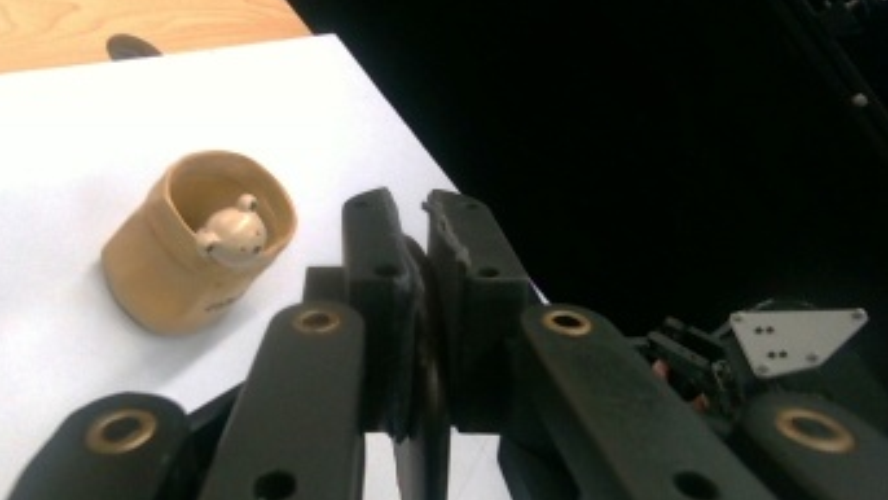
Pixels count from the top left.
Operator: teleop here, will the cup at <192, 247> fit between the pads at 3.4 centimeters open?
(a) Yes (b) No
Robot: (b)
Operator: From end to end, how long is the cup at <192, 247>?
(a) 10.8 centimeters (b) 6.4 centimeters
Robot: (a)
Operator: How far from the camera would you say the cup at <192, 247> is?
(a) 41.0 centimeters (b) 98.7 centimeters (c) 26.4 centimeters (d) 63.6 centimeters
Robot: (c)
